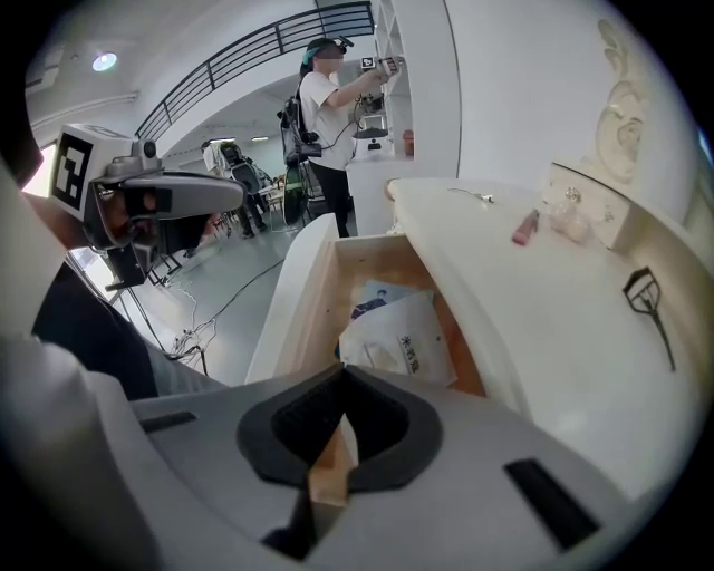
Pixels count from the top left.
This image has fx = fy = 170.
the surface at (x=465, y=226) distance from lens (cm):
14.4
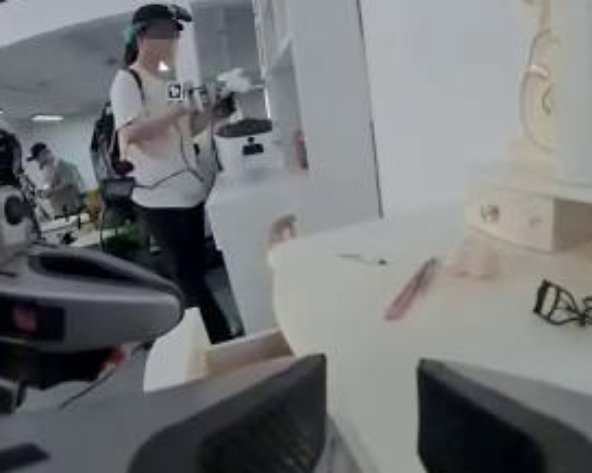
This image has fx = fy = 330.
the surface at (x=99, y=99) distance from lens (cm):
346.2
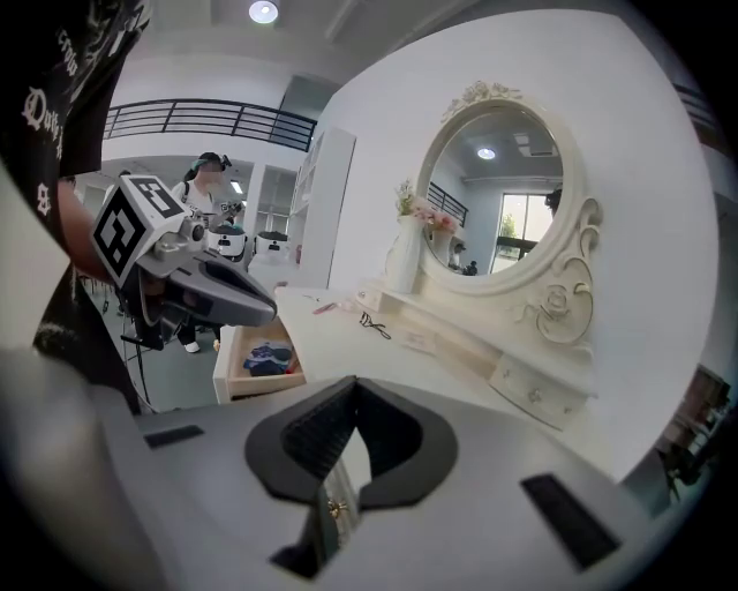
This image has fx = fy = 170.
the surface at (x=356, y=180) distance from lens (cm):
105.7
